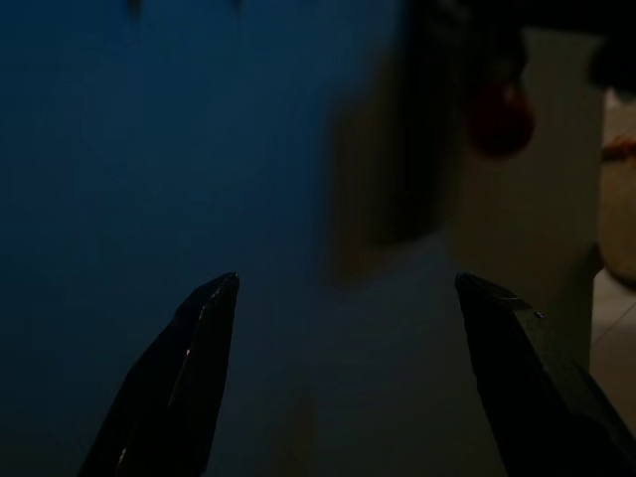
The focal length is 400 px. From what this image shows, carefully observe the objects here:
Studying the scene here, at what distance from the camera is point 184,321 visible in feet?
0.272

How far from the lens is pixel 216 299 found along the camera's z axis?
0.301 ft

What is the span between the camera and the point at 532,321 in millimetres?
78

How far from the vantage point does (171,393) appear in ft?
0.223
